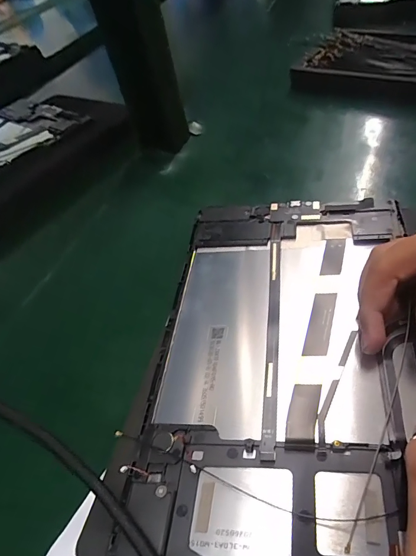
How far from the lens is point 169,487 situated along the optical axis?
151 millimetres

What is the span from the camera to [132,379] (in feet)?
0.75

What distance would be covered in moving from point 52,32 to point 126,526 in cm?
150.1

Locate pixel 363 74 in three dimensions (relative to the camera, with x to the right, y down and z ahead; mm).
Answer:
(184, -231, 437)

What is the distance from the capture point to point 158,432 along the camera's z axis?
0.557 feet

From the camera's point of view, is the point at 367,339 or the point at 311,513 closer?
the point at 311,513

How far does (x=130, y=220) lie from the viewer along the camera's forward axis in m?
0.36

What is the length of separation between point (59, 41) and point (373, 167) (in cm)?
132.8

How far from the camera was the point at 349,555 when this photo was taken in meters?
0.12

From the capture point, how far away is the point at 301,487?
14.0cm

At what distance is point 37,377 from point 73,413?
51mm

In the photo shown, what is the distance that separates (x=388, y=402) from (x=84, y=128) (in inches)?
17.61

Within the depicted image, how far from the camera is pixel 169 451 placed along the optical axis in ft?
0.53

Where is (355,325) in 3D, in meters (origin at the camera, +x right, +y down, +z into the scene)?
(0.084, 0.027, 0.193)

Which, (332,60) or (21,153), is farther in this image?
(332,60)

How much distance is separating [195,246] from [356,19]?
1.971 ft

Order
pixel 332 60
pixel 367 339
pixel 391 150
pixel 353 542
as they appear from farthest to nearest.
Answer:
1. pixel 332 60
2. pixel 391 150
3. pixel 367 339
4. pixel 353 542

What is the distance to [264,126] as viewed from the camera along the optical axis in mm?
434

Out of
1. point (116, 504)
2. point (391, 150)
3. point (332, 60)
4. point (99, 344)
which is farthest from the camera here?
point (332, 60)

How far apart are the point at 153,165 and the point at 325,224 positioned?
217 mm

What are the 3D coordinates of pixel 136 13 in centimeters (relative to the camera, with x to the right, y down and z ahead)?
(-5.2, -20.9, 34.2)

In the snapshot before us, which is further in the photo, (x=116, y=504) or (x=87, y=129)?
(x=87, y=129)

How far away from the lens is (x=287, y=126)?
16.75 inches
